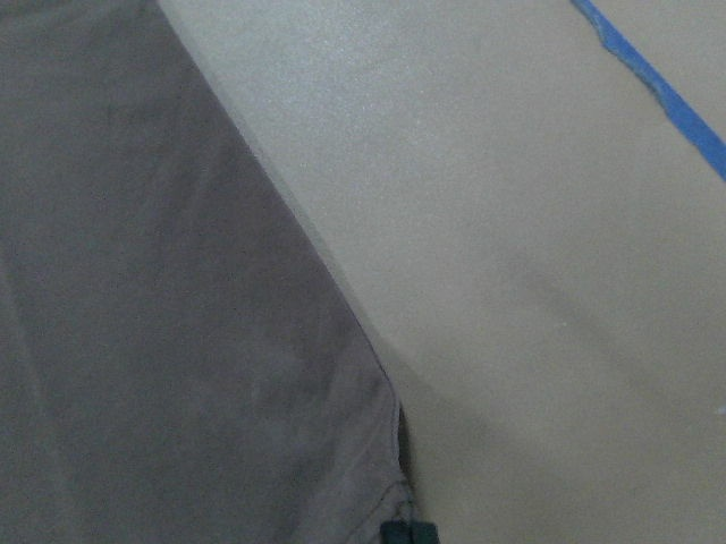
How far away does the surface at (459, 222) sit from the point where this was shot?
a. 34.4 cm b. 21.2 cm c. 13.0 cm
b
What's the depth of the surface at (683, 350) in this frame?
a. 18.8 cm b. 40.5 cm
a
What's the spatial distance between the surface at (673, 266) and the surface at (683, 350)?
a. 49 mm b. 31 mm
b
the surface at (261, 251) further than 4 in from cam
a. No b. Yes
b
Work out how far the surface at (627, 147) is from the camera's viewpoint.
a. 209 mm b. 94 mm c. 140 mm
a
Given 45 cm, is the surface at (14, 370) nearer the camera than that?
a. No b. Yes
b
